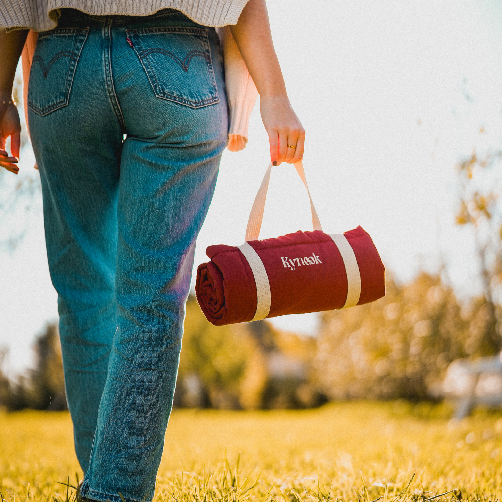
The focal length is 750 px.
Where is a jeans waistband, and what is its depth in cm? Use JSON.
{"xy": [119, 19], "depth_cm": 137.3}
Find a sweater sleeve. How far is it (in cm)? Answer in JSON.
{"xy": [237, 91], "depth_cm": 148.2}
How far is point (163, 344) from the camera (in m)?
1.350
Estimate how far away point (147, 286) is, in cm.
135.0
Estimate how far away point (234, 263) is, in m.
1.403
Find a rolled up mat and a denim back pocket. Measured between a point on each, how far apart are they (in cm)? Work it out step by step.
Rolled up mat: pixel (288, 271), depth ≈ 143.7 cm
Denim back pocket: pixel (177, 64), depth ≈ 137.3 cm
Difference in the image plane ≈ 43.4 cm
Depth difference = 143.7 − 137.3 = 6.4 cm
Distance = √(difference in the image plane² + depth difference²) = √(43.4² + 6.4²) = 43.9 cm
